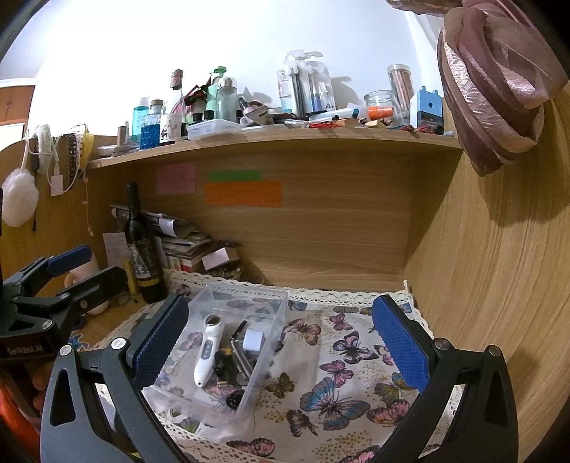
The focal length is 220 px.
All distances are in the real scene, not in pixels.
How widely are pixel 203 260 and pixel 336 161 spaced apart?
39.5 centimetres

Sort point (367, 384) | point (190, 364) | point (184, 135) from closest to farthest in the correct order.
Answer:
point (367, 384), point (190, 364), point (184, 135)

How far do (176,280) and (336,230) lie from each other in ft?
1.358

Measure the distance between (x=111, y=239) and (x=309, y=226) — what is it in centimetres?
52.6

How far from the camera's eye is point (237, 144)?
0.299 m

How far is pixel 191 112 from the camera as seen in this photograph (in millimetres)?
454

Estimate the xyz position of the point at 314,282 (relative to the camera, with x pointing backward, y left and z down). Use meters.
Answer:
(-0.561, -0.090, 0.118)

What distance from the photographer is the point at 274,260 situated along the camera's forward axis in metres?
0.568

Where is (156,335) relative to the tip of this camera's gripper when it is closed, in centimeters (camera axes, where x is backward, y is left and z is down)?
(5.7, 5.1, 0.3)

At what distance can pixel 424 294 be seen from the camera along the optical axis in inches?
13.67

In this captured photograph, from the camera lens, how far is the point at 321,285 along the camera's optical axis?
558 mm

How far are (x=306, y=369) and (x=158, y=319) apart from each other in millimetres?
294

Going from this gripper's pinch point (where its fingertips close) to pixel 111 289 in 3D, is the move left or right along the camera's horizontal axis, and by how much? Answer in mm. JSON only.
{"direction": "left", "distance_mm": 107}

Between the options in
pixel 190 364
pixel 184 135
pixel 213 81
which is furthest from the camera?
pixel 213 81

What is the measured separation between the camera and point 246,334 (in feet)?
1.093

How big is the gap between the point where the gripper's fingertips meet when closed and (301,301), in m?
0.365

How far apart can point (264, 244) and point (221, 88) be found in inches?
15.19

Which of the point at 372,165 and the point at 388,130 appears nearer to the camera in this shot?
the point at 388,130

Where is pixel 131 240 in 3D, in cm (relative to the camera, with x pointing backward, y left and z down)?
(-41.5, 33.5, 0.8)

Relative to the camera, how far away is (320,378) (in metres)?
0.280

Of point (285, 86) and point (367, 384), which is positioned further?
point (285, 86)

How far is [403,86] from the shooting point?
31.7cm

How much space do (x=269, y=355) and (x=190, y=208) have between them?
447 millimetres

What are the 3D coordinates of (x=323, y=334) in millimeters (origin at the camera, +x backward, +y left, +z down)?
(-378, -82, 183)

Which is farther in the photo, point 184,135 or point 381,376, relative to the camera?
point 184,135

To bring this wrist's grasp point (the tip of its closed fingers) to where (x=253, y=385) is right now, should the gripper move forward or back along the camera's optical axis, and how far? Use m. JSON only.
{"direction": "forward", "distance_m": 0.079}

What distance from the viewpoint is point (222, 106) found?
37.6 centimetres
